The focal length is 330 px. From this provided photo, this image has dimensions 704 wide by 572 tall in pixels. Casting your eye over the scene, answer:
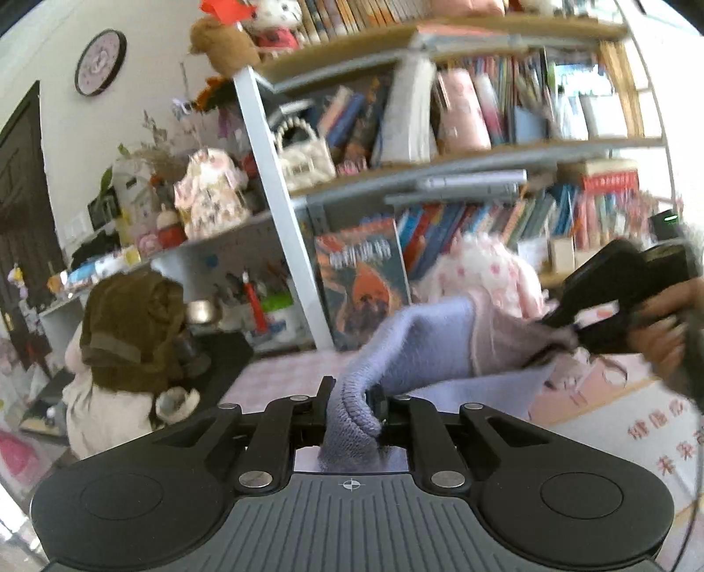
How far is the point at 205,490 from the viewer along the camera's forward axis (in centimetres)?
5.3

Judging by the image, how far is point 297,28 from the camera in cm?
51.1

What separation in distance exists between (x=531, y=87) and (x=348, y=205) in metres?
0.552

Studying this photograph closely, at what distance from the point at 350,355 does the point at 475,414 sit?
54.9 cm

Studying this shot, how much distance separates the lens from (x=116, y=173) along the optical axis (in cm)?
87.1

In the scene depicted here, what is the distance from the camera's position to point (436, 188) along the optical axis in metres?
0.542

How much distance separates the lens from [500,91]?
0.513 meters

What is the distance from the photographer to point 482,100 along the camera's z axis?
1.700 feet

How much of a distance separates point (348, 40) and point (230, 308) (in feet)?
2.299

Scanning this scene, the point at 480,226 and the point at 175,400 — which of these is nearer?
the point at 175,400

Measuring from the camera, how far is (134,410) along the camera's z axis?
0.484m

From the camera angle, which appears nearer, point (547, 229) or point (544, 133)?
point (544, 133)

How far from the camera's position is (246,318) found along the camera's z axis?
84.6cm

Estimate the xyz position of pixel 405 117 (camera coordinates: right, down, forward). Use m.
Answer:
(0.094, -0.333, 0.517)

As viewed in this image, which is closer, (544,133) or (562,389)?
(562,389)

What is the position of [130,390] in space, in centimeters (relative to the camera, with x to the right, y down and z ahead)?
(-42.9, 16.7, 51.5)
